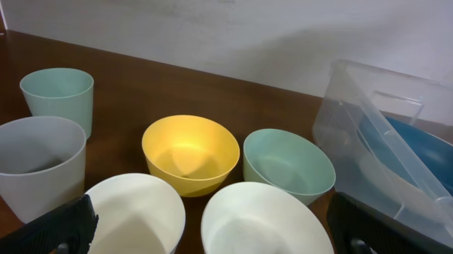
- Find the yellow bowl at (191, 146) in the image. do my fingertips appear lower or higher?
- Lower.
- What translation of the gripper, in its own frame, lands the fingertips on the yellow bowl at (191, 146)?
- 3.4 centimetres to the left, 12.0 centimetres down and 23.5 centimetres forward.
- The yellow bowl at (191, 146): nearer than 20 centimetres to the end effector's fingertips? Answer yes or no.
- No.
